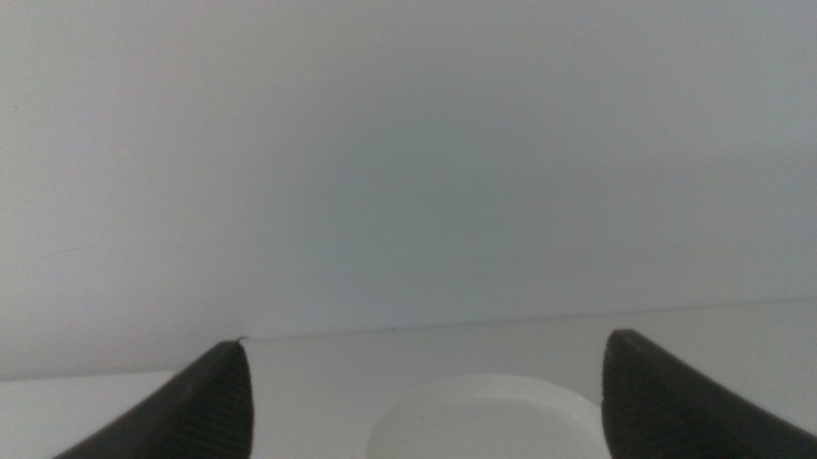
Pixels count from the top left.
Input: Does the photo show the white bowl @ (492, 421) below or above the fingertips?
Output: below
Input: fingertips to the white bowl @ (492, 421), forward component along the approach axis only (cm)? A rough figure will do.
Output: approximately 28 cm
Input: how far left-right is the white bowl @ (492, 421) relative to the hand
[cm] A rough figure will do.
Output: right by 6 cm
